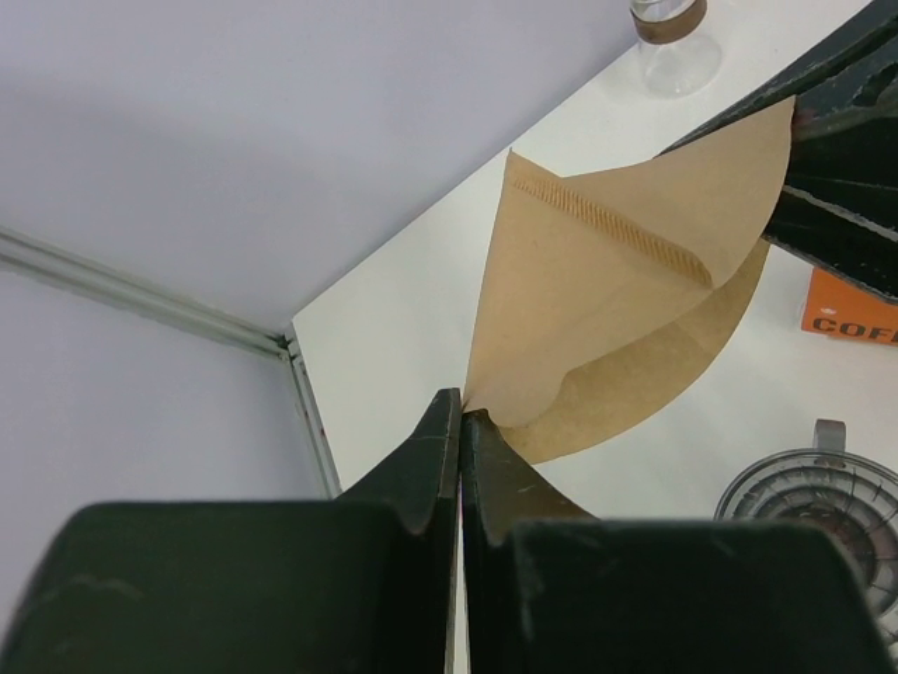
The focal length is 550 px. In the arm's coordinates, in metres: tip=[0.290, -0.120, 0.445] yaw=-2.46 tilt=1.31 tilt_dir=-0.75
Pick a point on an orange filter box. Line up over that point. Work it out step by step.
Orange filter box: at (843, 312)
Going straight down, the gripper lands at: (693, 519)
Gap right in the image ≈ 0.145 m
Gap up in the image ≈ 0.147 m
Image right, in the arm's axes = (cos(yaw), sin(yaw)) = (cos(-2.46), sin(-2.46)) = (-0.777, -0.630)
Image up, in the arm's axes = (-sin(yaw), cos(yaw)) = (0.630, -0.777)
Move = gap right * image right + gap up * image up = 0.145 * (-0.777, -0.630) + 0.147 * (0.630, -0.777) = (-0.020, -0.206) m
New position = tip + move = (0.290, -0.120) + (-0.020, -0.206) = (0.270, -0.326) m
Distance to move = sqrt((-0.020)^2 + (-0.206)^2) = 0.207 m
Already lined up (within 0.02 m)? 0.207 >= 0.02, so no
